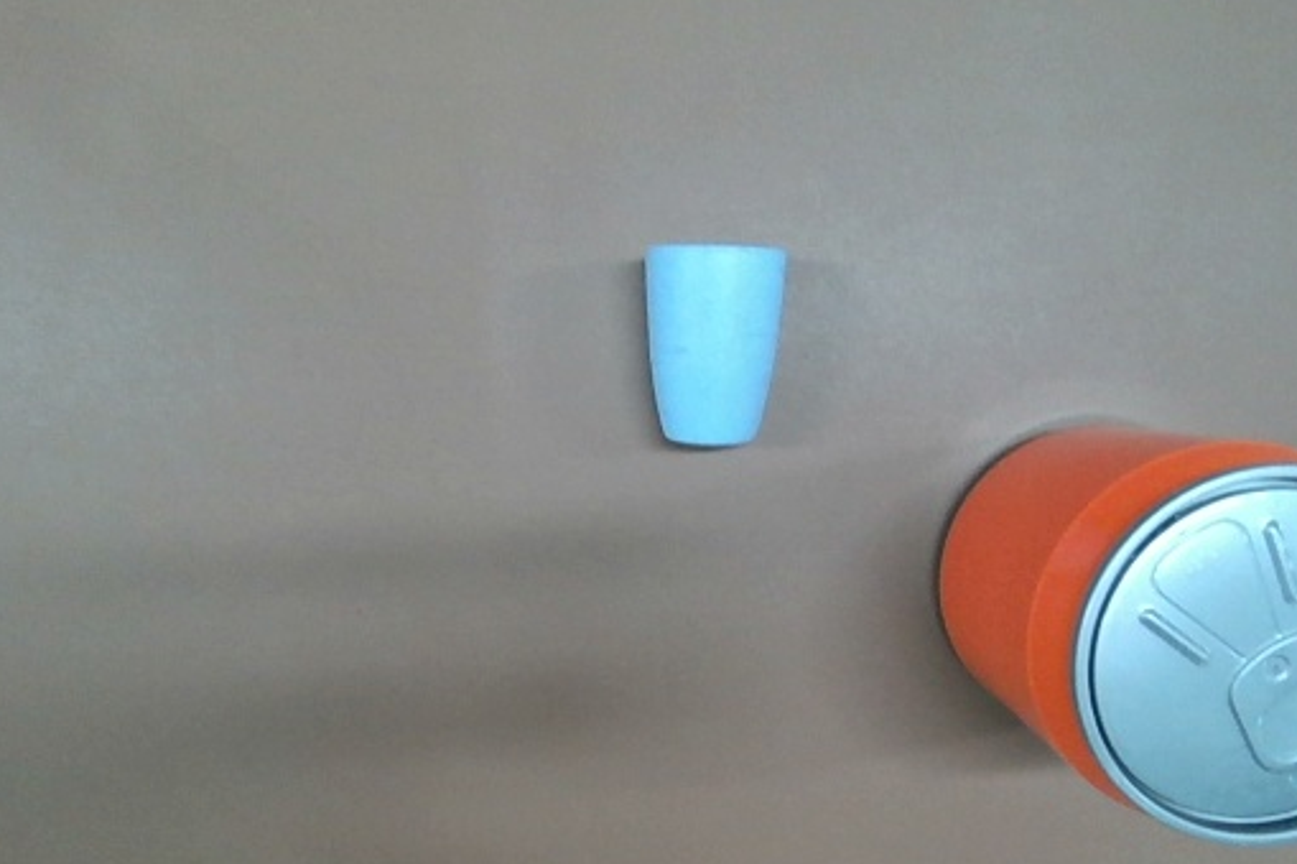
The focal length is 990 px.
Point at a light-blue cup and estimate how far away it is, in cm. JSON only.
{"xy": [712, 294], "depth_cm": 51.2}
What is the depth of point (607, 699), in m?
0.613
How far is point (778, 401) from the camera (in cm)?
58.1
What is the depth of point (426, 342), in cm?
57.5
